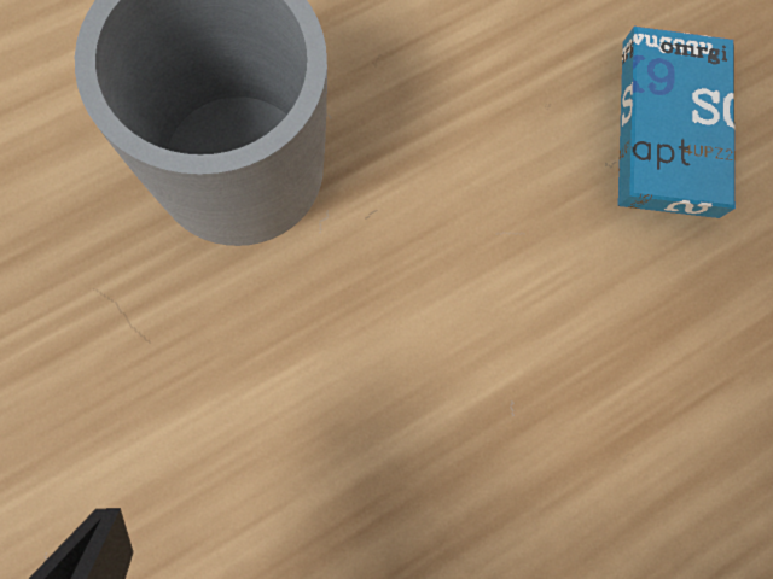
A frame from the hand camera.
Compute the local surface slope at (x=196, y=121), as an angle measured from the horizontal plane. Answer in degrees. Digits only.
0
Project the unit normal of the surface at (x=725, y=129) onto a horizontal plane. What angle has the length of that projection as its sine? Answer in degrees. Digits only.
0
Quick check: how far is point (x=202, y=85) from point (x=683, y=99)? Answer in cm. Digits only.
13.3
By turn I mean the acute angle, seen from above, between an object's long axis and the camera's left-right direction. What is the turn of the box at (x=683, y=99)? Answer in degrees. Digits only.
84
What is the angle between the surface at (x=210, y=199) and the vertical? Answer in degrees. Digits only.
1
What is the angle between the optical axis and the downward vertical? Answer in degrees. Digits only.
13
